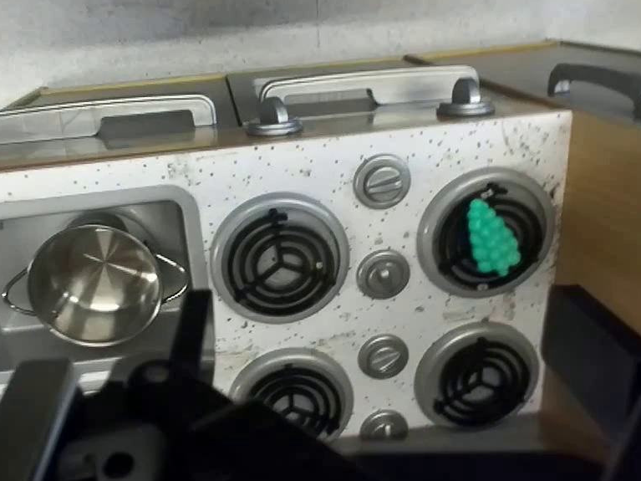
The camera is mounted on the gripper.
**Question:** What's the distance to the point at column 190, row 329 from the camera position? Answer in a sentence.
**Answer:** From the lens, the point at column 190, row 329 is about 0.132 metres away.

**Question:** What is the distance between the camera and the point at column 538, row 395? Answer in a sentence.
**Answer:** Along the camera's viewing axis, the point at column 538, row 395 is 0.706 metres out.

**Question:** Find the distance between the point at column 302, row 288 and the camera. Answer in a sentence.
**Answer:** Relative to the camera, the point at column 302, row 288 sits at a depth of 0.605 metres.

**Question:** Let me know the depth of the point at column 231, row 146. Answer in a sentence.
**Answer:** The point at column 231, row 146 sits 0.558 metres from the camera.

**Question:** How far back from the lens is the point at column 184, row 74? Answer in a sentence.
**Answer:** The camera depth at the point at column 184, row 74 is 1.071 metres.

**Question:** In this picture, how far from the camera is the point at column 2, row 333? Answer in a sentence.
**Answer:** The range from the camera to the point at column 2, row 333 is 0.609 metres.

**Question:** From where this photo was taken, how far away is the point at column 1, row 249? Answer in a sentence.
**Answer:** The point at column 1, row 249 is at a depth of 0.584 metres.

